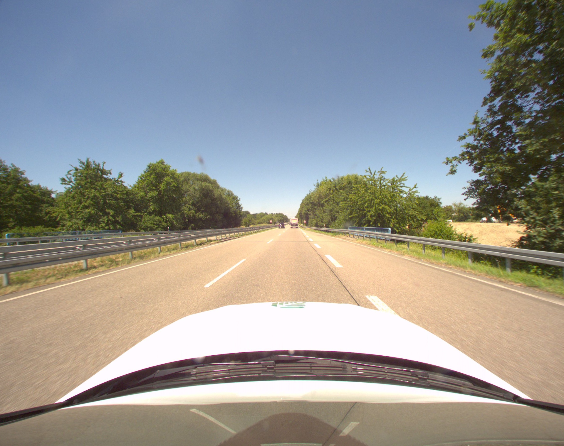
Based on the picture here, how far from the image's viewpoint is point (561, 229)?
643 centimetres

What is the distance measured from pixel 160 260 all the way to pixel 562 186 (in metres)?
14.2

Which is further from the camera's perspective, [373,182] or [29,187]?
[29,187]

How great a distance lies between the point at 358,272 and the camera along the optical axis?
665 cm

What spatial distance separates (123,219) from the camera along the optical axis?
30412 mm

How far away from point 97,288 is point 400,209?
2675 centimetres

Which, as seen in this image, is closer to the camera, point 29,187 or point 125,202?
point 125,202

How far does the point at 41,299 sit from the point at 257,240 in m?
16.0

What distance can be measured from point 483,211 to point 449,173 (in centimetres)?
229

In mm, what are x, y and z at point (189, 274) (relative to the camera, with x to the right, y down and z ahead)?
(-2938, 1599, 6438)

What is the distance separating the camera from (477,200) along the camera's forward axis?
1031 centimetres

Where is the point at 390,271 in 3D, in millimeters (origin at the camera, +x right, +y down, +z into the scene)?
(3375, 1578, 6807)

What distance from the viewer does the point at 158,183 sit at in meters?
37.1

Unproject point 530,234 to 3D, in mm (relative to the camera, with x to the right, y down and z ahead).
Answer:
(7225, 376, 6230)

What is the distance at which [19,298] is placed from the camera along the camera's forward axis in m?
4.41

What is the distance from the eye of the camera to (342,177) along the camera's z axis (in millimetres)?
37639

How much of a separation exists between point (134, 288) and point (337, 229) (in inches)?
954

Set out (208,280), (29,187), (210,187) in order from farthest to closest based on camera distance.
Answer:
(210,187) > (29,187) > (208,280)

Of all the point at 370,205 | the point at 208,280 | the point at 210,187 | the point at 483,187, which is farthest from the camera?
the point at 210,187

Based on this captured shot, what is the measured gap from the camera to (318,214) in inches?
1542

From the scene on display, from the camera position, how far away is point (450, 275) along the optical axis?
623 cm

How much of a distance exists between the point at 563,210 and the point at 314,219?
4385 centimetres

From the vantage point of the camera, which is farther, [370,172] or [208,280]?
[370,172]
